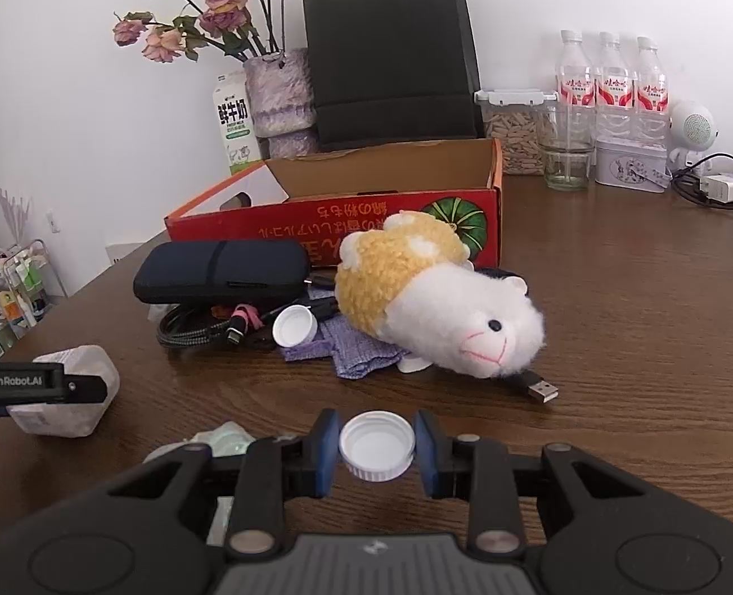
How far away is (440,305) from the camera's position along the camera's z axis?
20.1cm

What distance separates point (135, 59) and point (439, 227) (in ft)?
3.416

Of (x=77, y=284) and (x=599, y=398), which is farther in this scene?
(x=77, y=284)

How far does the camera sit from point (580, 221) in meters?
0.404

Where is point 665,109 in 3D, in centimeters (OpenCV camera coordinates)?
(44.8, -29.4, 46.7)

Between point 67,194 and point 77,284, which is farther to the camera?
point 77,284

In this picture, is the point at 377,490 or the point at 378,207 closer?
the point at 377,490

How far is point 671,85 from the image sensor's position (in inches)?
18.68

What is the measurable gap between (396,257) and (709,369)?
0.208m

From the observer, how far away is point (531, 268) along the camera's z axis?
1.091 feet

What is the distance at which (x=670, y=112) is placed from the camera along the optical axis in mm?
472

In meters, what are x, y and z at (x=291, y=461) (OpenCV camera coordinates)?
(-0.018, 0.039, 0.093)

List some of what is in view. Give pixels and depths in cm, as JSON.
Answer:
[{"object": "white bottle cap", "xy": [377, 445], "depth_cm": 11.6}, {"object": "purple cloth", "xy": [352, 355], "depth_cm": 24.5}]

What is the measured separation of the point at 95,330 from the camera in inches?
14.74

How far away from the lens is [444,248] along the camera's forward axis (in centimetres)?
23.3

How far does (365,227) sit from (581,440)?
0.761ft

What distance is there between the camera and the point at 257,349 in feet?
0.954

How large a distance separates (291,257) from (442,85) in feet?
1.271
